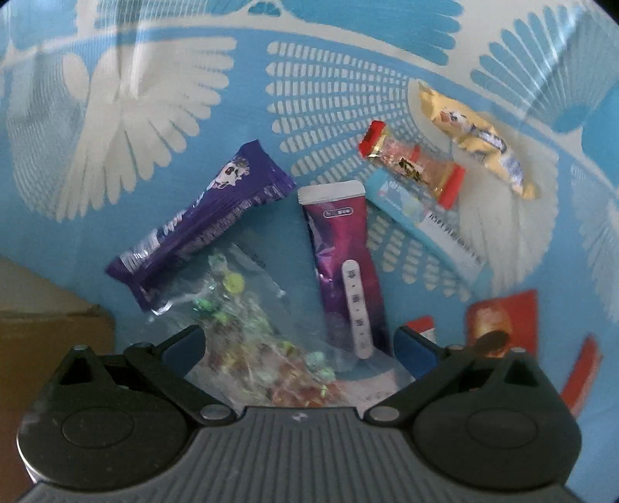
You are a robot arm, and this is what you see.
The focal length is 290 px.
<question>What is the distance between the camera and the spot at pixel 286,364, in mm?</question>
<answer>158</answer>
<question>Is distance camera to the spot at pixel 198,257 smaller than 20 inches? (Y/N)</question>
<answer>Y</answer>
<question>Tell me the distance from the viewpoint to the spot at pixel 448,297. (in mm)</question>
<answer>168</answer>
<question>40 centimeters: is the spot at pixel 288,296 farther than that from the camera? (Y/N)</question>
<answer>N</answer>
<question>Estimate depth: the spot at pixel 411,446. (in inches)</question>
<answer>1.9</answer>
